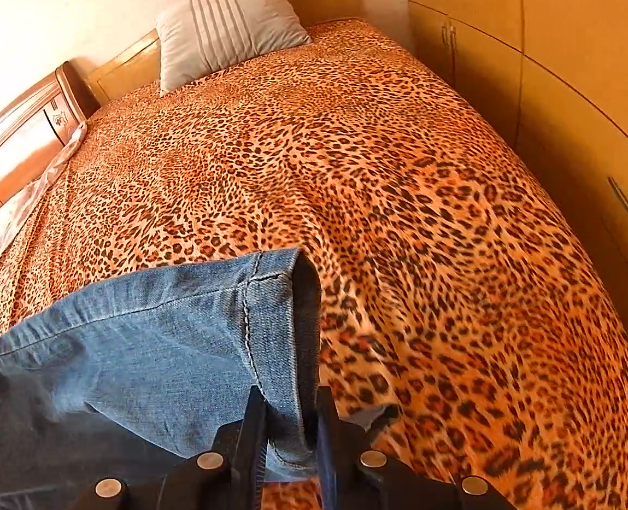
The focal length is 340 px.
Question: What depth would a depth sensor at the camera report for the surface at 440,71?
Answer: 106.8 centimeters

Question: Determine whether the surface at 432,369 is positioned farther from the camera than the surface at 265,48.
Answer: no

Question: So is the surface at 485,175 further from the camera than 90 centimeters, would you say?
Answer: no

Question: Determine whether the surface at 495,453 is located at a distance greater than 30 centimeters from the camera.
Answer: no

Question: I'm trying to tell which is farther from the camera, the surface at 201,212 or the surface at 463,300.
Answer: the surface at 201,212

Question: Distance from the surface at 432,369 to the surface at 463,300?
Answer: 7.4 centimeters

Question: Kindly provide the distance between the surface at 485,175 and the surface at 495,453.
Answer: 31.5 centimeters

